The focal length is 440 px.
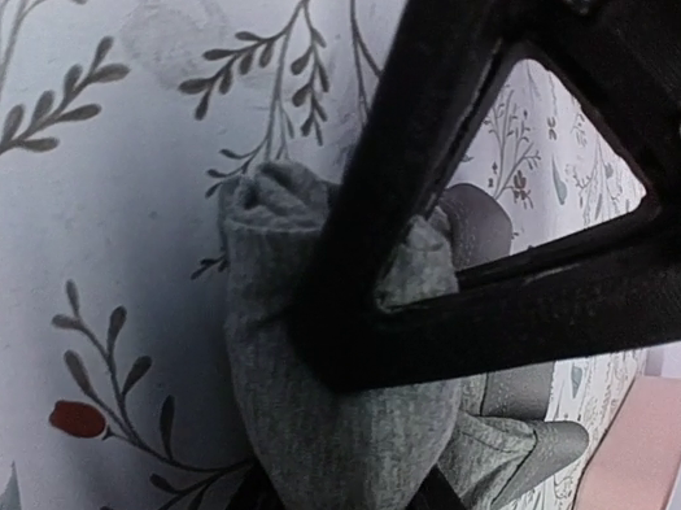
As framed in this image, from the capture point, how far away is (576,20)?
3.6 cm

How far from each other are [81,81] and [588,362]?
1.021 ft

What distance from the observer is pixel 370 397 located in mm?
67

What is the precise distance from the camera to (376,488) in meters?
0.066

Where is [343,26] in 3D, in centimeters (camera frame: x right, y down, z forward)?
(0.1, -5.7, 10.0)

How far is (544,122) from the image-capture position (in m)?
0.184

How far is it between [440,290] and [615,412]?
427mm

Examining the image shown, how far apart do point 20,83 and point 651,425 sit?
488 mm

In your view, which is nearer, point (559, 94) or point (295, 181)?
point (295, 181)

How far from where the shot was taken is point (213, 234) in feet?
0.272

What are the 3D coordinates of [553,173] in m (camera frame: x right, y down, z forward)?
(0.102, -0.039, 0.193)

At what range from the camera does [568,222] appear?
0.212m

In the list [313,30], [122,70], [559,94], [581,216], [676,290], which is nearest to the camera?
[676,290]

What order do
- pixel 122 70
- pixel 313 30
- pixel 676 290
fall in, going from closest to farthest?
pixel 676 290 < pixel 122 70 < pixel 313 30

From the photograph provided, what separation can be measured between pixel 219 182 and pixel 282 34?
0.037 metres

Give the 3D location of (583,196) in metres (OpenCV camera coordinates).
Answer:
(0.139, -0.032, 0.226)

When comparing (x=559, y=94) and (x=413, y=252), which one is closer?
(x=413, y=252)

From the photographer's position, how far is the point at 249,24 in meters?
0.083

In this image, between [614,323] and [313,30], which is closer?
[614,323]

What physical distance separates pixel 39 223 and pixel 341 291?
0.051 metres

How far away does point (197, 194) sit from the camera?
0.263ft

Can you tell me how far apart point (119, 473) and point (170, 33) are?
0.085 m

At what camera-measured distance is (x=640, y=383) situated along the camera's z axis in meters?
0.409
